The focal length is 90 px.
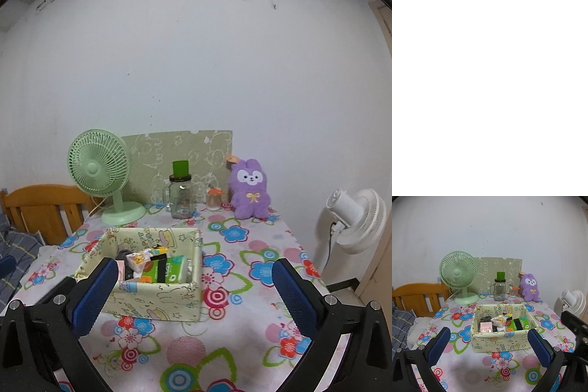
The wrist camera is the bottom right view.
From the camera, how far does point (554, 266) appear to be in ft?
2.192

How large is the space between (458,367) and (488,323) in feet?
0.580

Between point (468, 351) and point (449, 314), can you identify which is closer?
point (468, 351)

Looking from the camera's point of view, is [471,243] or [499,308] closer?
[499,308]

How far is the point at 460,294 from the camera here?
651mm

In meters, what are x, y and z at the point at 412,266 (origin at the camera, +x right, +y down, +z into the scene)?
(-0.717, -0.275, 0.619)

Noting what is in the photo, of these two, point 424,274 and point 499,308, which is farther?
point 424,274

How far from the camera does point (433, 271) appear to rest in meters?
0.658

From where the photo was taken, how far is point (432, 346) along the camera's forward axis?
62mm

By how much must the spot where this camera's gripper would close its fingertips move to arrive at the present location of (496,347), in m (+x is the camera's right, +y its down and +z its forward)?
(0.023, 0.109, 0.111)

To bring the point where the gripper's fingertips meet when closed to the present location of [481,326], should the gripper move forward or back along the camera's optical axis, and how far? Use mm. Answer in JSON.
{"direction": "forward", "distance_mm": 165}

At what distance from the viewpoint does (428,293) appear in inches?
27.23

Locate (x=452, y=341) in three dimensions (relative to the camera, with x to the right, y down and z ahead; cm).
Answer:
(-13.9, 17.3, 29.4)

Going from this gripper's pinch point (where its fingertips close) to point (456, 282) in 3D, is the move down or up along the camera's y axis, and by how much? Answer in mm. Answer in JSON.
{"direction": "up", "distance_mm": 111}

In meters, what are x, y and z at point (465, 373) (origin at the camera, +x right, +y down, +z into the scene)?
(-0.067, 0.218, 0.180)

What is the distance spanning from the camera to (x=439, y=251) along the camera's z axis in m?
0.603

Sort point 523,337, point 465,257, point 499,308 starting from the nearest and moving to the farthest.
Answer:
point 523,337
point 499,308
point 465,257

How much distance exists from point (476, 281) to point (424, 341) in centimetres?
55.4

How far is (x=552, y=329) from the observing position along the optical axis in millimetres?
338

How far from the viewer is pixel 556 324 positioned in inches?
14.40

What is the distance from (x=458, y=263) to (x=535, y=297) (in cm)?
54.3

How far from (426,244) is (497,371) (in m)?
0.928

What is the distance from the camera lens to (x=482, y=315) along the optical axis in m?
0.366

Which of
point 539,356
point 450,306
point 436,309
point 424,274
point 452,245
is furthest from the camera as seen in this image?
point 436,309

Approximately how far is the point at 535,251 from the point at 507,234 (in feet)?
0.844

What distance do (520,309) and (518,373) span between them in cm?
24.6

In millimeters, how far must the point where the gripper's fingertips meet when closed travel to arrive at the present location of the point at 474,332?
111
